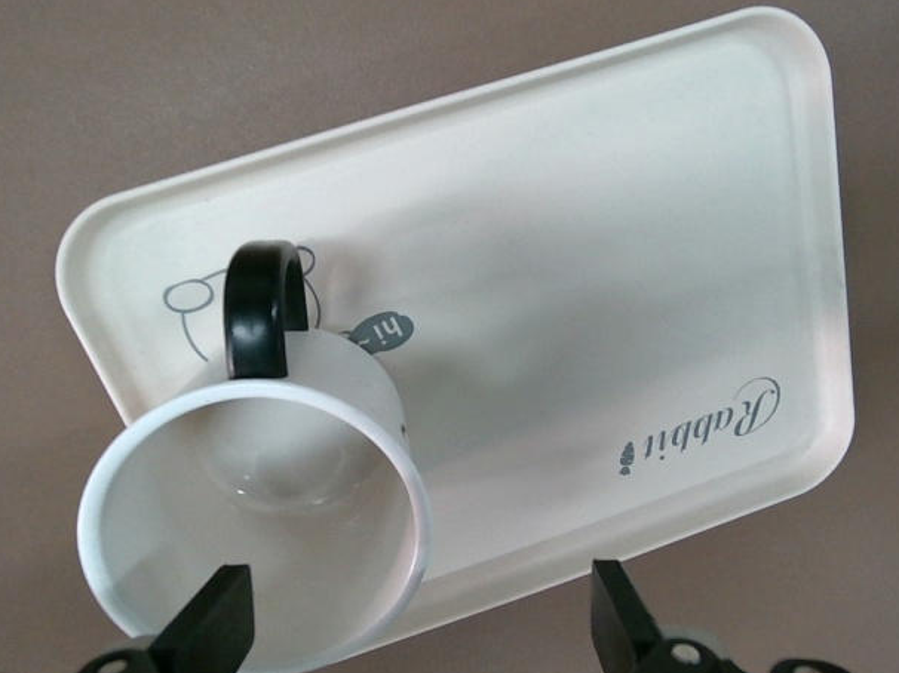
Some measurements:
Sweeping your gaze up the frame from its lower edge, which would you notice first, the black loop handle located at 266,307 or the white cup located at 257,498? the white cup
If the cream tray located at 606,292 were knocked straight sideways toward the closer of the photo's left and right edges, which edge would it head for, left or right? right
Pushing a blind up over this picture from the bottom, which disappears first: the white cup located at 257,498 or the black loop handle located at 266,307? the white cup
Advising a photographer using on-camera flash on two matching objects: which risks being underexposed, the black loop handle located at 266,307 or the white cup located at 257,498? the white cup
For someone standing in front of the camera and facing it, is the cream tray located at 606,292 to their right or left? left
